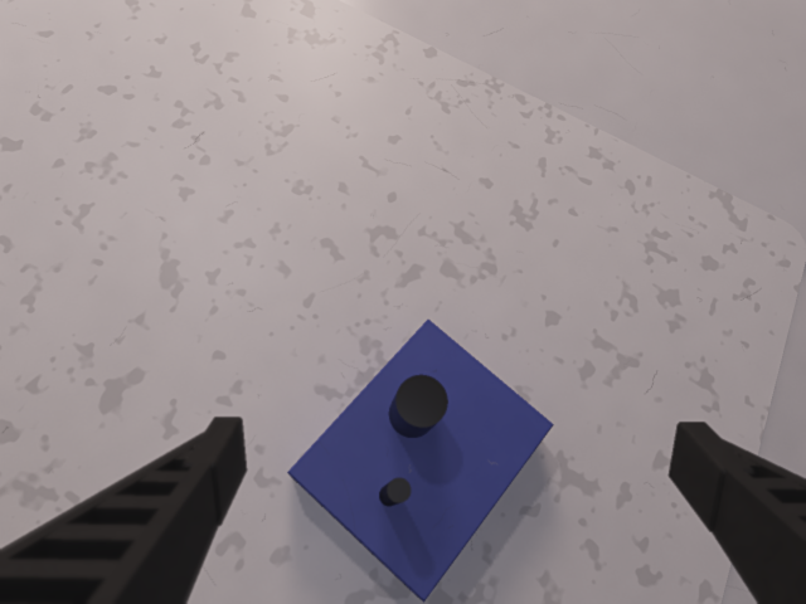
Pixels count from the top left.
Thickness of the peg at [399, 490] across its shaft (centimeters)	0.6 cm
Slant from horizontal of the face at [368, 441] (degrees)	0 deg
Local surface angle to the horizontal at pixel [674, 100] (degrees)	0 deg
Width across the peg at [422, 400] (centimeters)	1.4 cm
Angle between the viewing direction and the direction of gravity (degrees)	23 deg
